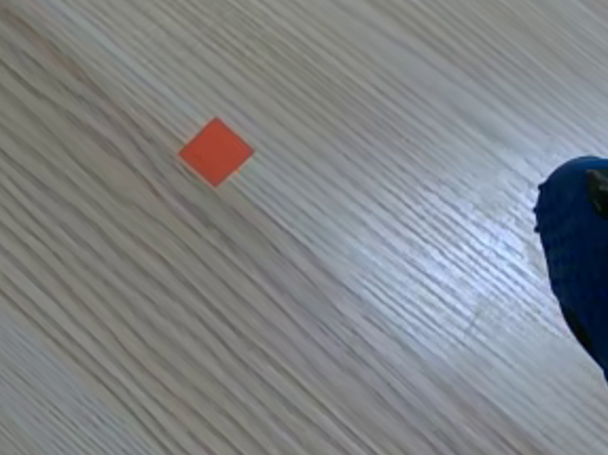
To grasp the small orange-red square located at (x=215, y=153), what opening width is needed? 20 mm.
